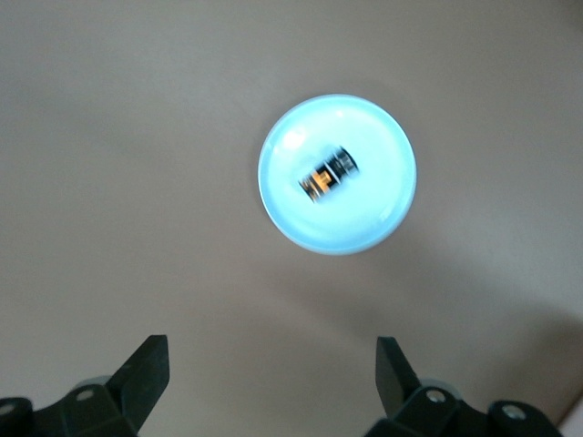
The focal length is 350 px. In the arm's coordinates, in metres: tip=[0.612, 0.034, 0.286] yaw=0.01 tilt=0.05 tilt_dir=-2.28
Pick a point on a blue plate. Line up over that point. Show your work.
Blue plate: pixel (359, 213)
Where the gripper would land: (294, 241)
Offset right in the picture ≈ 0.081 m
Offset up in the picture ≈ 0.036 m
Picture right, in the arm's axes = (cos(yaw), sin(yaw)) = (cos(0.01), sin(0.01)) = (1.000, 0.010)
Picture up, in the arm's axes = (-sin(yaw), cos(yaw)) = (-0.010, 1.000)
Move = offset right · picture right + offset up · picture up = 0.081 · (1.000, 0.010) + 0.036 · (-0.010, 1.000) = (0.081, 0.037) m
Target = tip + move = (0.612, 0.034) + (0.081, 0.037) = (0.693, 0.071) m
Distance to move = √(0.081² + 0.037²) = 0.089 m
Lined up before moving (within 0.02 m)? 0.089 ≥ 0.02, so no
